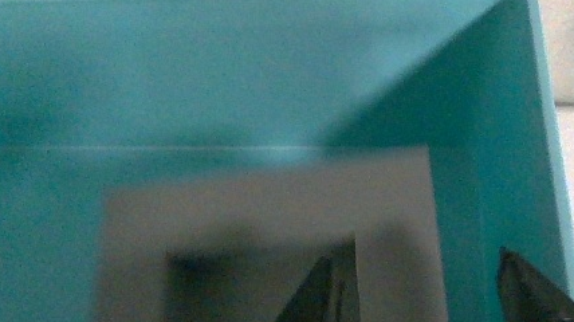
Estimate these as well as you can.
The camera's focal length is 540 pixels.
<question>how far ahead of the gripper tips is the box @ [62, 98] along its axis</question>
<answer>15 cm.</answer>
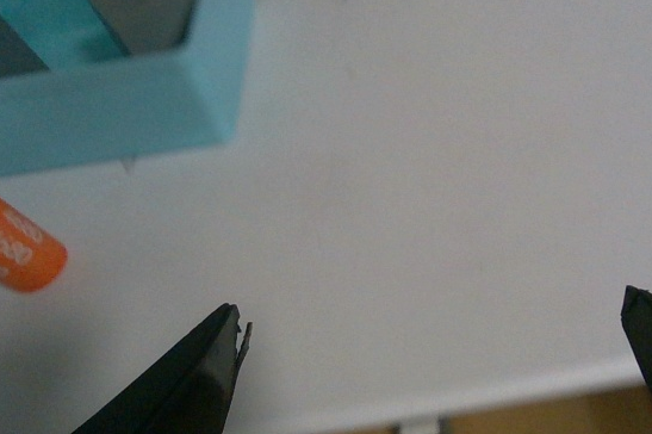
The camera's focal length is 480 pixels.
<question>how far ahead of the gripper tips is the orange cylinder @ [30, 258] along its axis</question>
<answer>20 cm.</answer>
